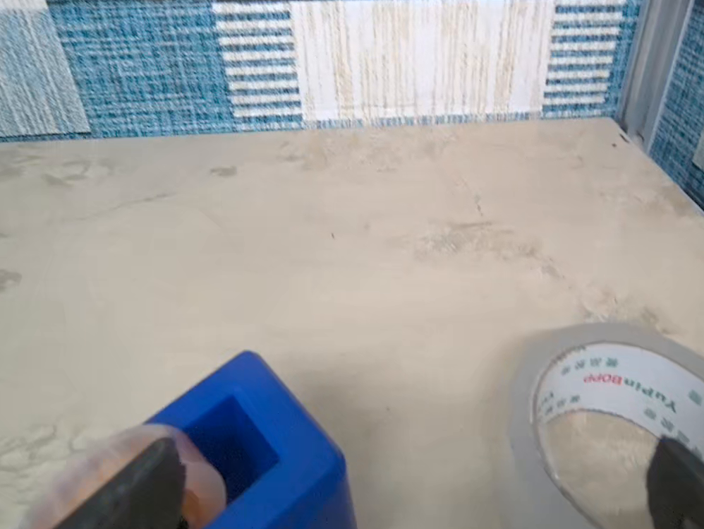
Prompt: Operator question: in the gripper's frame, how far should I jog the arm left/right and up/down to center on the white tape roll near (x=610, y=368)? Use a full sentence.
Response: In the gripper's frame, pointing the fingers straight at the white tape roll near (x=610, y=368) calls for a shift of 8.6 centimeters right and 6.9 centimeters down.

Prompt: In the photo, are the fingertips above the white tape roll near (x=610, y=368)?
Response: No.

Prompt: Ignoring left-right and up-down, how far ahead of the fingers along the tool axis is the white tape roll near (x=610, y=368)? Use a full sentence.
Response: In the pointing direction, the distance still to close between the jaws and the white tape roll near (x=610, y=368) is 9.8 centimeters.

